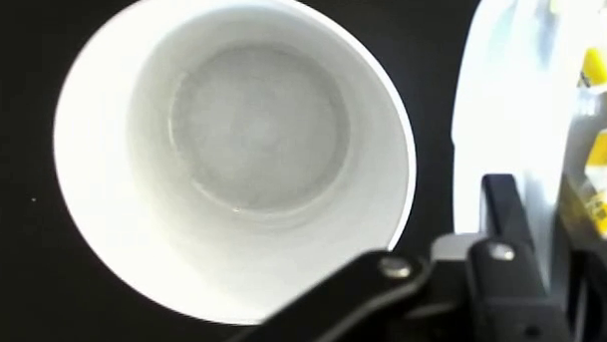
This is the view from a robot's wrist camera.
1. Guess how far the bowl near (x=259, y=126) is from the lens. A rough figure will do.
40 cm
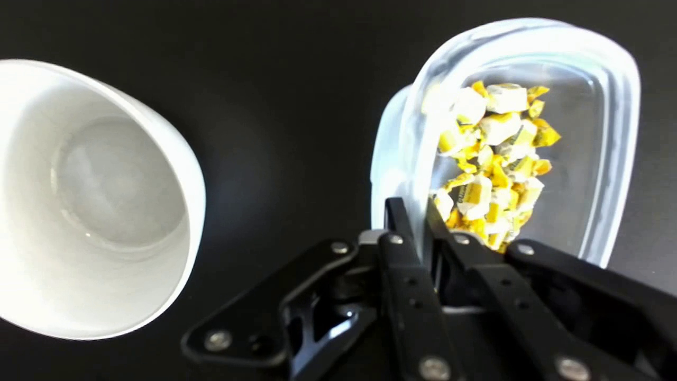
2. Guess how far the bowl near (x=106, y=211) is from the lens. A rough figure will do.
29 cm
